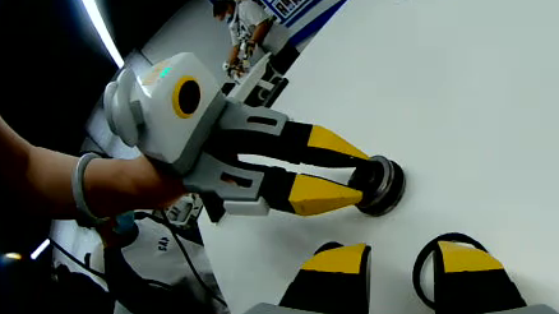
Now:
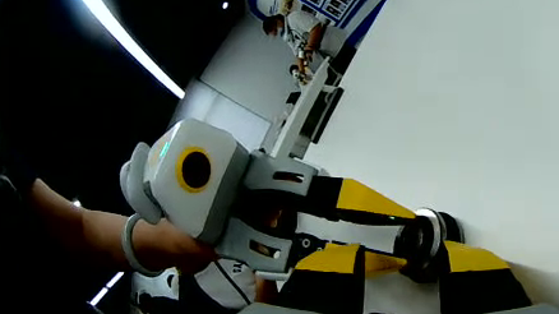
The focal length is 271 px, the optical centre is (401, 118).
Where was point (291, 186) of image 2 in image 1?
[265, 128]
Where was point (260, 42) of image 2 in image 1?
[206, 25]
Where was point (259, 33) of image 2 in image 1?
[207, 16]
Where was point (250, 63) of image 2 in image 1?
[192, 45]
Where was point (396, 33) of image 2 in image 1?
[346, 37]
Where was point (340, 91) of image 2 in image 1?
[285, 80]
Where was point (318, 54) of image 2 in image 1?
[260, 48]
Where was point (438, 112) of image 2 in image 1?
[380, 100]
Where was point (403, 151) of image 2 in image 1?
[346, 128]
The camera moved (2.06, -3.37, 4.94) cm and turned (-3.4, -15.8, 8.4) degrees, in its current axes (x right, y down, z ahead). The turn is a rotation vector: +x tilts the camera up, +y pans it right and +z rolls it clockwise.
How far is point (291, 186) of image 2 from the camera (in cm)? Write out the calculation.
In image 1: (265, 128)
Lens distortion: too large to triangulate
Depth by eye ≈ 16.1 cm
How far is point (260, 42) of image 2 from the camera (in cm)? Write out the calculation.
In image 1: (206, 25)
Lens distortion: too large to triangulate
Depth by eye ≈ 403.6 cm
